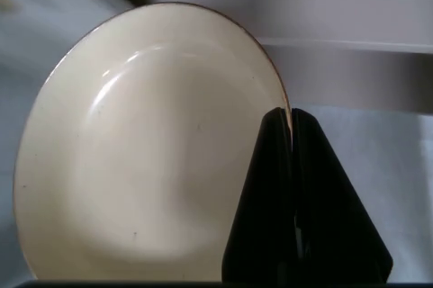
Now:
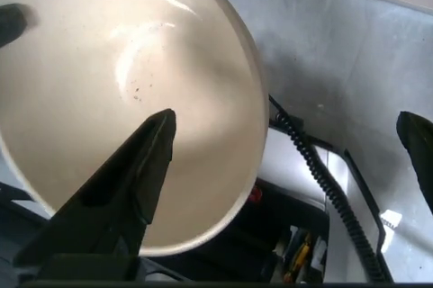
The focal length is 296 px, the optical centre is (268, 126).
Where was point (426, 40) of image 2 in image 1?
[360, 128]
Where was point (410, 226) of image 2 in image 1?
out of view
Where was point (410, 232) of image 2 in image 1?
out of view
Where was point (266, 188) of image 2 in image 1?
out of view
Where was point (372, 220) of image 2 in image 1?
out of view
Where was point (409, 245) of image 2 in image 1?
out of view
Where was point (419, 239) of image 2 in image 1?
out of view
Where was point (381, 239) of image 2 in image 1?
out of view
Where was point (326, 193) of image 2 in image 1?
out of view
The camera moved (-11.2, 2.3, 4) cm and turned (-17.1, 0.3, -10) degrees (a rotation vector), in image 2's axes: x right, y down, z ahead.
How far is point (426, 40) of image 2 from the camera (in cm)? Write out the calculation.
Match in image 1: (360, 128)
Lens distortion: small
With the camera's turn undone = (360, 128) rotated by (17.1, -0.3, 10) degrees = (368, 54)
Parallax in x = 368 - 426 = -58 px
Pixels from centre = 368 - 268 = 100 px
Depth = (focal length · move right - pixels from centre · move ahead) / parallax = (296 · (-11.2) - 100 · 4) / (-58) = (-3315.2 - 400) / (-58) = -3715.2 / (-58) = 64.1 cm
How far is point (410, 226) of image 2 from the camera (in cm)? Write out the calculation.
Match in image 1: out of view, so can't triangulate
Depth ≈ 68.7 cm
